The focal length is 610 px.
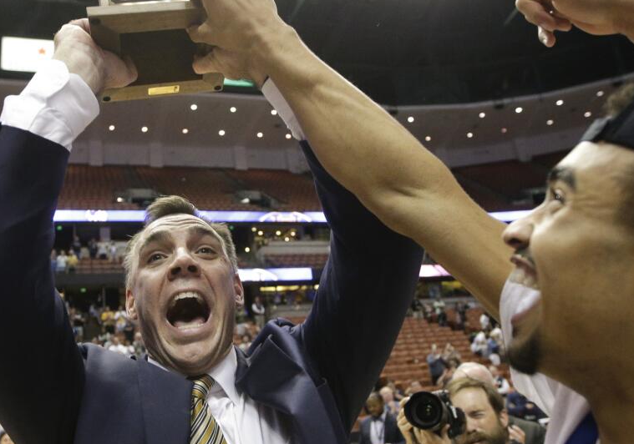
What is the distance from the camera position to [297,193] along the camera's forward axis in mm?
22573

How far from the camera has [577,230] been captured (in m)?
0.68

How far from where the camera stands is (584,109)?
70.9ft

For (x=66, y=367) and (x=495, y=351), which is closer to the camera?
(x=66, y=367)

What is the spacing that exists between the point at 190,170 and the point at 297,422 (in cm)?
2198

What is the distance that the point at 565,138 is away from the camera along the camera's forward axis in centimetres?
2409

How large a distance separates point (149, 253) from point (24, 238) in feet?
1.48

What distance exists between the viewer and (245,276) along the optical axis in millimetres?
19537

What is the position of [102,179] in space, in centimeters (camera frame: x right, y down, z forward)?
(-723, -143, 2064)

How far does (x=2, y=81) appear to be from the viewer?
16.5m

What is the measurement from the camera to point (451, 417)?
2.11m

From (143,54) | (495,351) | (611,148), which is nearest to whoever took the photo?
(611,148)

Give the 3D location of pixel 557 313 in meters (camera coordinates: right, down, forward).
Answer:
(0.27, 0.10, 0.69)

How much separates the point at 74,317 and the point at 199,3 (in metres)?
15.8

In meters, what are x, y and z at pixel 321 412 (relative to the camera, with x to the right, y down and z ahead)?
(0.01, 0.37, 1.19)

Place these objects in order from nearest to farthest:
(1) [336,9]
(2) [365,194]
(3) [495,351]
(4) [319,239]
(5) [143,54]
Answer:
(2) [365,194], (5) [143,54], (3) [495,351], (1) [336,9], (4) [319,239]

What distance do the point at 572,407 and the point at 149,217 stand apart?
1.06 metres

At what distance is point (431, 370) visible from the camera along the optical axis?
11.9 m

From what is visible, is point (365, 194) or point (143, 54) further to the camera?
point (143, 54)

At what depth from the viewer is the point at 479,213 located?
0.91 metres

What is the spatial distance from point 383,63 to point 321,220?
19.7 feet

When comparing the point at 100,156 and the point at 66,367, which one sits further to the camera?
the point at 100,156

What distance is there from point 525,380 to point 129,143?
73.5 feet
